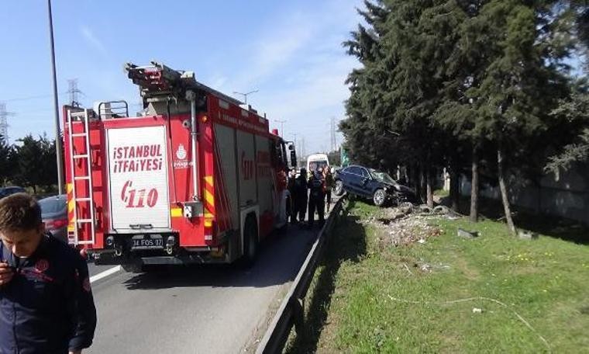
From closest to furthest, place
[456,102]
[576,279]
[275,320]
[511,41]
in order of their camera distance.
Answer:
[275,320] < [576,279] < [511,41] < [456,102]

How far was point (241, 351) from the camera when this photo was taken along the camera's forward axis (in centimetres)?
622

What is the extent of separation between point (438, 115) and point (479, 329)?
1107 centimetres

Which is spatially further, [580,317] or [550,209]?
[550,209]

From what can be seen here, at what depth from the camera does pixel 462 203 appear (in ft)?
99.5

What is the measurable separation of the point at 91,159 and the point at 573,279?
8121 mm

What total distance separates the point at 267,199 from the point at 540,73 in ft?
24.1

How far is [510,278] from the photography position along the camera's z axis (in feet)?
30.0

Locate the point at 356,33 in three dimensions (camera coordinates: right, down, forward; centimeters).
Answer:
(319, -731, 2847)

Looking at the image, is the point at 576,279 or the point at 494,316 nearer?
the point at 494,316

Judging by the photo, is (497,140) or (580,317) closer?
(580,317)

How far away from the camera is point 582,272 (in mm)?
9672

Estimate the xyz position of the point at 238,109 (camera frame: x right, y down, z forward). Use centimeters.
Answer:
(-108, -131, 1074)

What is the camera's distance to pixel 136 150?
9.28 m

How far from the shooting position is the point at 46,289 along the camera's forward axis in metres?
3.04

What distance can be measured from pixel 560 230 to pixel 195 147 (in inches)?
528

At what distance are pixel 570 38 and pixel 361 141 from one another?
3088 cm

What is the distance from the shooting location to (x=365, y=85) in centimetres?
2389

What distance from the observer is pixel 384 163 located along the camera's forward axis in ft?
138

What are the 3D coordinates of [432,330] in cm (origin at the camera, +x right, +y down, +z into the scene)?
(159, 176, 639)

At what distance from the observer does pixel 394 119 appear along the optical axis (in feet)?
66.4

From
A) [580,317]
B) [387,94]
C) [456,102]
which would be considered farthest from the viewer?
[387,94]

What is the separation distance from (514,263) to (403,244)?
3005 mm
